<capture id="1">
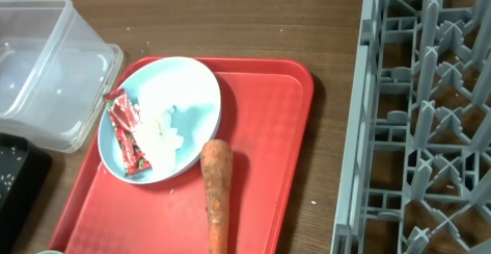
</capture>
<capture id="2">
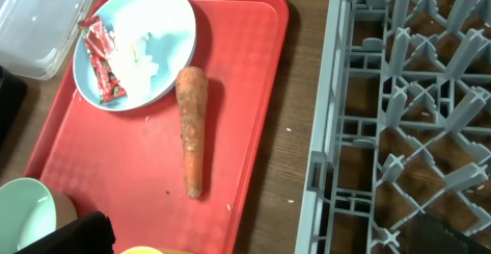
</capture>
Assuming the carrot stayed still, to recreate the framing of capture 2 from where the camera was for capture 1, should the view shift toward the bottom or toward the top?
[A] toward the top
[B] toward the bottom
[B] toward the bottom
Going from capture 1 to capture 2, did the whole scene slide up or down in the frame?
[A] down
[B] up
[B] up
